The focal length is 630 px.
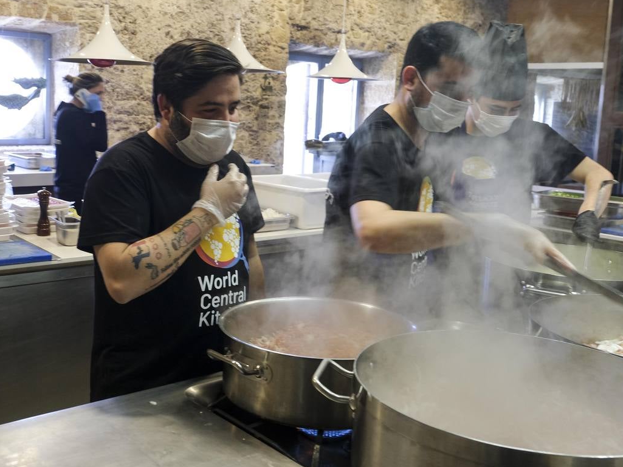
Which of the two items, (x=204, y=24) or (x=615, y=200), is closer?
(x=615, y=200)

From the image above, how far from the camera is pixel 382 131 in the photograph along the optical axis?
180cm

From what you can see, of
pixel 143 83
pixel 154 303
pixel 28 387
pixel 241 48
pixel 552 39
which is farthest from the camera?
pixel 552 39

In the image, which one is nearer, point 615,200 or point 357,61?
point 615,200

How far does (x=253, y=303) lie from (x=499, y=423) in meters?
0.59

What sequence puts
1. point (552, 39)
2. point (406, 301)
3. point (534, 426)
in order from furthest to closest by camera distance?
point (552, 39) → point (406, 301) → point (534, 426)

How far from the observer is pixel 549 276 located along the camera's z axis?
1.57 meters

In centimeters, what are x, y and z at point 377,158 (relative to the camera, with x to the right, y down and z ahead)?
(18, -21, 174)

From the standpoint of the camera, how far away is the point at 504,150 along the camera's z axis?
2472mm

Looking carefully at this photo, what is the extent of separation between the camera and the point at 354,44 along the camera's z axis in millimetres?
7685

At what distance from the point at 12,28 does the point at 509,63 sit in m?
5.39

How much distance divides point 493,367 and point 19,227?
310cm

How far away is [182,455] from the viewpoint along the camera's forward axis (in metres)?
1.05

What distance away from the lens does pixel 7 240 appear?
10.7ft

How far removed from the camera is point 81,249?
5.03 feet

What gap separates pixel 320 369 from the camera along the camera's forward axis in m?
0.99

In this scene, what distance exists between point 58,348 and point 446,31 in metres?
2.36

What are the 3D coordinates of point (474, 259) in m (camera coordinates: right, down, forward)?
(0.60, 0.10, 2.28)

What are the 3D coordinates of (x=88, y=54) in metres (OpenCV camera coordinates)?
(-1.29, -1.04, 3.72)

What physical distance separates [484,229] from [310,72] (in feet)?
22.7

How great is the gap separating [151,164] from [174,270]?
0.28 metres

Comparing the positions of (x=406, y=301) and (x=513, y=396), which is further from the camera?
(x=406, y=301)

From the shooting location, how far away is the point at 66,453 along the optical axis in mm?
1045
